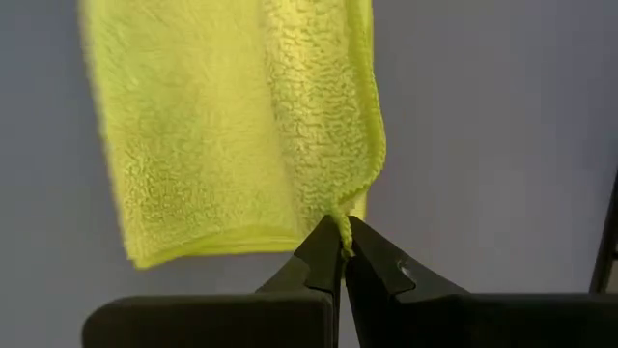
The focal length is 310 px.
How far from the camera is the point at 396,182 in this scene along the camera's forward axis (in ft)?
0.676

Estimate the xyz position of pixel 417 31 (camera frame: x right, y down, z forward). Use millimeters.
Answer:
(68, -94, 200)

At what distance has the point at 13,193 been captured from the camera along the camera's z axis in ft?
0.450

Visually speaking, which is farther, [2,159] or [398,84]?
[398,84]

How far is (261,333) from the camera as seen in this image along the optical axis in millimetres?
36

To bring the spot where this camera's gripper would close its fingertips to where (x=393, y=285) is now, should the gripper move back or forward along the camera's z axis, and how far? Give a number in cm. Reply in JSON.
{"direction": "back", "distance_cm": 4.9}

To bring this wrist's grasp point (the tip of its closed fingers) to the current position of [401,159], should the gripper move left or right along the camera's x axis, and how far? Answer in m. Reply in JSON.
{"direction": "right", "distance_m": 0.049}

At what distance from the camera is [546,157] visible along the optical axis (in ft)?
0.805

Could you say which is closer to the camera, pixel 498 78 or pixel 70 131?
pixel 70 131

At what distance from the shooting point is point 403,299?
5.5cm

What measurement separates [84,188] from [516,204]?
27.8cm

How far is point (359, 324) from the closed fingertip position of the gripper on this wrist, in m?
0.034

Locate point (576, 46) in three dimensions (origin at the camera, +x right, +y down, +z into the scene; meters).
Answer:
(0.216, -0.106, 0.252)

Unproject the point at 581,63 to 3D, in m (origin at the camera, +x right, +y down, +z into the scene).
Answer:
(0.223, -0.094, 0.255)

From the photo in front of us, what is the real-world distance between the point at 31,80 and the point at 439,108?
223mm

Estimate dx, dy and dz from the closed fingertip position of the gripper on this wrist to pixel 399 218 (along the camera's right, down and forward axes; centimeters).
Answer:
(4.8, 0.9, 9.9)

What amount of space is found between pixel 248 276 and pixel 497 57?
0.748 ft

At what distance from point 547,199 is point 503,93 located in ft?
0.307

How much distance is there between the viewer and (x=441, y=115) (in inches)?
8.34

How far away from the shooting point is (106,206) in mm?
151

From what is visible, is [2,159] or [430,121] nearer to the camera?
[2,159]

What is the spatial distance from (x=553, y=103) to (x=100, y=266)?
1.077 ft

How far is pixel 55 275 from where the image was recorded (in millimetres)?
147

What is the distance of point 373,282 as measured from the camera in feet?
0.225
